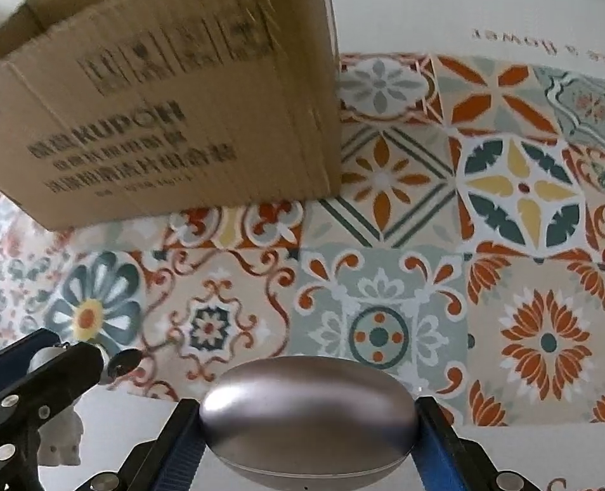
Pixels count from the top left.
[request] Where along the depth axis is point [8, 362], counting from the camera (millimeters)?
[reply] Approximately 130 millimeters.
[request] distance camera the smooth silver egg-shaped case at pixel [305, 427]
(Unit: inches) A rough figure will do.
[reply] Approximately 3 inches.
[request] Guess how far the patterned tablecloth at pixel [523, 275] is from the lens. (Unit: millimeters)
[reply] Approximately 188 millimeters.
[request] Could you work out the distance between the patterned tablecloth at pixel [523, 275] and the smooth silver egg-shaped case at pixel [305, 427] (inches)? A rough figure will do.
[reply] Approximately 6 inches.
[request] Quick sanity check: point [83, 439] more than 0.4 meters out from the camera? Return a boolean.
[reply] False
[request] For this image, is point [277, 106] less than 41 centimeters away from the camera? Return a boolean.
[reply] True
